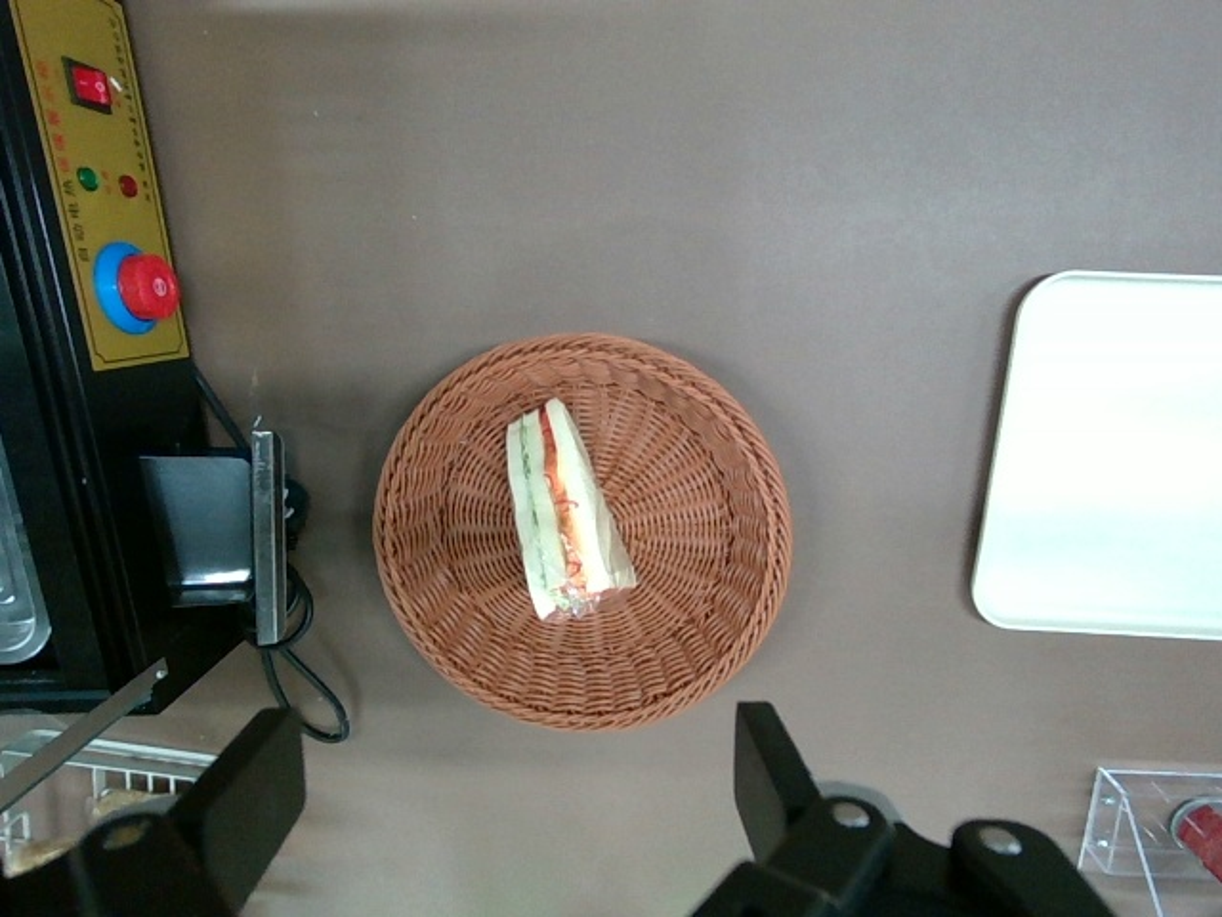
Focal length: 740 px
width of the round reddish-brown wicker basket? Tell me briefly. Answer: Something like 0.292 metres.
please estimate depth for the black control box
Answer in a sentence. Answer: I'd estimate 0.466 metres.
